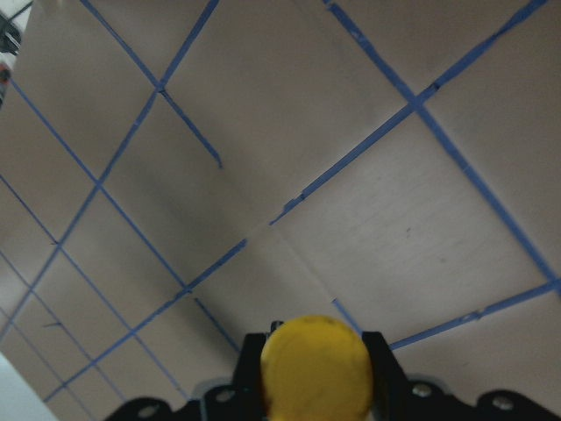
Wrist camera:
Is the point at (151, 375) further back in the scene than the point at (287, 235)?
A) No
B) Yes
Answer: B)
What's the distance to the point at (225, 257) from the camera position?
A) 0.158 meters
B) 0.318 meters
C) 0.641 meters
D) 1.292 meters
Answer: C)
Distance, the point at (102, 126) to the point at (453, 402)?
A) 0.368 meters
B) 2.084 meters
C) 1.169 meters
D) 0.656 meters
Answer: D)
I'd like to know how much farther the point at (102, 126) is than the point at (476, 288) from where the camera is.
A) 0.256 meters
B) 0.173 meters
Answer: B)
